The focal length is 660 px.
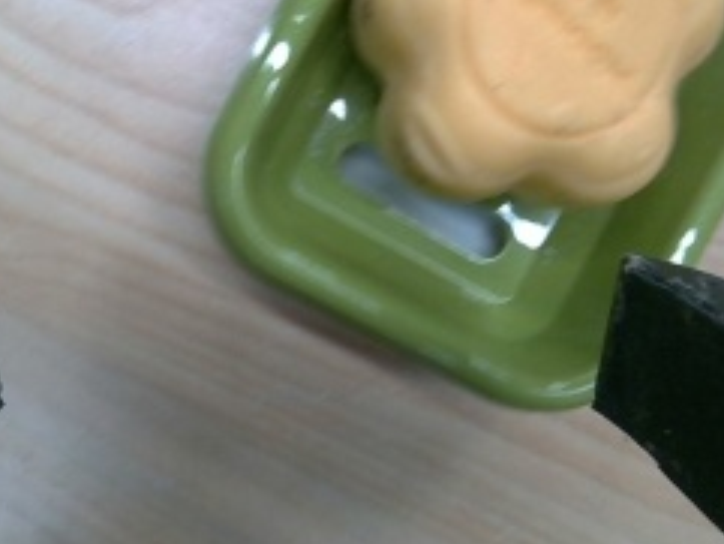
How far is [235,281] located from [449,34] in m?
0.073

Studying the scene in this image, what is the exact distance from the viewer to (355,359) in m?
0.161

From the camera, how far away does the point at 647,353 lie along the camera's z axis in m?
0.090

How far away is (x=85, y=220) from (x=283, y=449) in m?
0.073

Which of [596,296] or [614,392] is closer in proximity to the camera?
[614,392]

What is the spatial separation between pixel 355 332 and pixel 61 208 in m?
0.075

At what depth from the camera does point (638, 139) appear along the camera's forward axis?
12.1 centimetres

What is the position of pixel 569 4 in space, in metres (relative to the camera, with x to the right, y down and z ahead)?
(0.034, -0.045, 0.115)

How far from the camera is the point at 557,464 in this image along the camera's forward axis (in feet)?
0.577

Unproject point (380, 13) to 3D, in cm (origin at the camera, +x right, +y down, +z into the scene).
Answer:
(0.3, -4.6, 11.6)

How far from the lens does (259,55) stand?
118 mm

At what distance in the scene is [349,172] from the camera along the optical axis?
149mm

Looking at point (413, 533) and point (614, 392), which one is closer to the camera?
point (614, 392)

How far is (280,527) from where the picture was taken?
0.161 meters

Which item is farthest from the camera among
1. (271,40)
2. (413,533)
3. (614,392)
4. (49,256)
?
(413,533)

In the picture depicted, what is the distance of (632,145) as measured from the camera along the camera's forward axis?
0.398 ft

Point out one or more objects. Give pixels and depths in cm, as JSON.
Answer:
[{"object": "dish", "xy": [331, 223], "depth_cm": 14.9}, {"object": "soap", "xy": [542, 40], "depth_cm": 11.4}]

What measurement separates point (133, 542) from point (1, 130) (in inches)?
4.05
